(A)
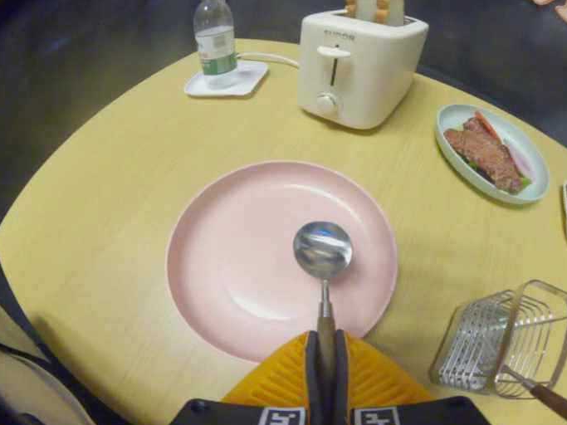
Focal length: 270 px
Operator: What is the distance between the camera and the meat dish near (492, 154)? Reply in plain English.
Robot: Looks like 27.1 centimetres.
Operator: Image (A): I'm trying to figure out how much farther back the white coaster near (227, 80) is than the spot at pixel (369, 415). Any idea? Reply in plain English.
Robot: Roughly 37.2 centimetres.
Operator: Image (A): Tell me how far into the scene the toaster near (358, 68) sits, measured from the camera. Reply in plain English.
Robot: Depth: 26.0 centimetres.
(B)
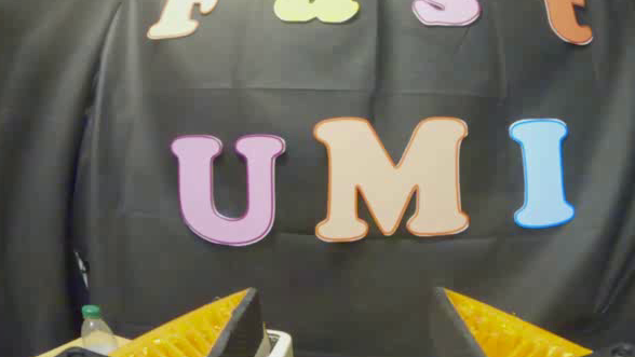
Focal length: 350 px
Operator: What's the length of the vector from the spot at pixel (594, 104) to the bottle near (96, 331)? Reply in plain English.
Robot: It comes to 123.9 centimetres.
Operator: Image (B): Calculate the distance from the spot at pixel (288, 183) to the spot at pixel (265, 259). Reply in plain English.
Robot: approx 21.8 centimetres
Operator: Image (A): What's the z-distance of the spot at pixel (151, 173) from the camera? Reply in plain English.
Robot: 33.7 centimetres from the camera.
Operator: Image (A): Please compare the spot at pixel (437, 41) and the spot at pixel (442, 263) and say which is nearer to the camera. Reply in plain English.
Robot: The nearer one is the spot at pixel (442, 263).
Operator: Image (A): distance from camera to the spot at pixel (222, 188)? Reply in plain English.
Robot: It's about 27.6 centimetres away.
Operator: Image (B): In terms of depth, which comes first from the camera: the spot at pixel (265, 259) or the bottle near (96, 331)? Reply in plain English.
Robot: The bottle near (96, 331) is the nearer one.
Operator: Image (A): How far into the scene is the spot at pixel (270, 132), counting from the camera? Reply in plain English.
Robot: That's 36.5 centimetres.
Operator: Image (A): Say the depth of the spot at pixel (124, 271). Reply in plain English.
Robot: About 26.7 centimetres.
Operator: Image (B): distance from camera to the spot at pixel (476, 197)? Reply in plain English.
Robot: 76.0 centimetres or so.
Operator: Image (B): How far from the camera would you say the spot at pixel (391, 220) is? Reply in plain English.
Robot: 78.6 centimetres, roughly.
